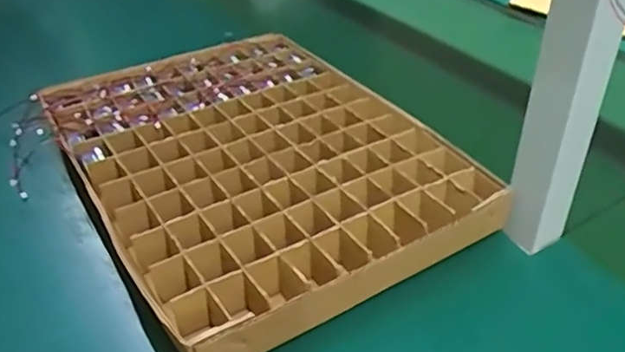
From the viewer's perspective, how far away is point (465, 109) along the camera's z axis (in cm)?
224.0

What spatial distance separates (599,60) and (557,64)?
0.087ft

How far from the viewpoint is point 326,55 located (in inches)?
68.67

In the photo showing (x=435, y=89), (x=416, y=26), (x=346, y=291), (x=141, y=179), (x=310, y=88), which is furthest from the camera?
(x=435, y=89)

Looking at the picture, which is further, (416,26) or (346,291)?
(416,26)

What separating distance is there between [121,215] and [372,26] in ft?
4.479

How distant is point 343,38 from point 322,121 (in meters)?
1.198

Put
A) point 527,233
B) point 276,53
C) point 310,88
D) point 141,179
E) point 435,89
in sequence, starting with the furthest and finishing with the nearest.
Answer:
point 435,89 > point 276,53 > point 310,88 > point 141,179 > point 527,233

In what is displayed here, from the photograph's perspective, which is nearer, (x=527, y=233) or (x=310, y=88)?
(x=527, y=233)

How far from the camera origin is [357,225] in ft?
1.507

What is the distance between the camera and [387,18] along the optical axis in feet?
5.689

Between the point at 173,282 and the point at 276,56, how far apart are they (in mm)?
333

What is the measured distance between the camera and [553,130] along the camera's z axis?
1.363 feet

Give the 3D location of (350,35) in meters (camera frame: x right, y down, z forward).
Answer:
(0.113, -0.405, 1.730)

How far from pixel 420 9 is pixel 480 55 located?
0.363 meters

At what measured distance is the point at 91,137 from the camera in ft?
1.910

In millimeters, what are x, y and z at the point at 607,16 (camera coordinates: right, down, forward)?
(186, -101, 363)

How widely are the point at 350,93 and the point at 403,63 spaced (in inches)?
54.23

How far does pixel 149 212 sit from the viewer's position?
0.490 m

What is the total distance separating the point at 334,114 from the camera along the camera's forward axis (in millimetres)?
592

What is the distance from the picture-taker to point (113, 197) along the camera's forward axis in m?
0.508

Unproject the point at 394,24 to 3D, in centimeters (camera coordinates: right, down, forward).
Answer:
(24.8, -45.2, 177.4)
